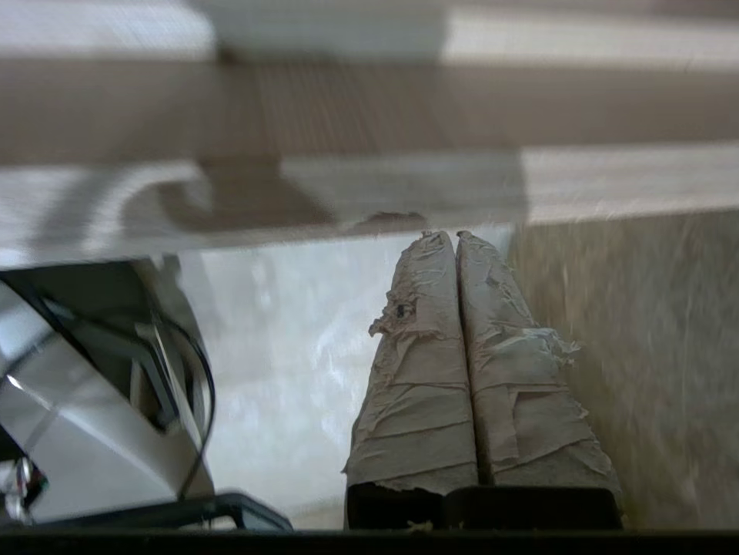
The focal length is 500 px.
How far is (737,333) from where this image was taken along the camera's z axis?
0.406m

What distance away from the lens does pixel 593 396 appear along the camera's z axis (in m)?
0.620

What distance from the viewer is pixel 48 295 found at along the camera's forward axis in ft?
1.641

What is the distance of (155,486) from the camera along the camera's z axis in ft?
2.142

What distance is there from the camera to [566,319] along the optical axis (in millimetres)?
648
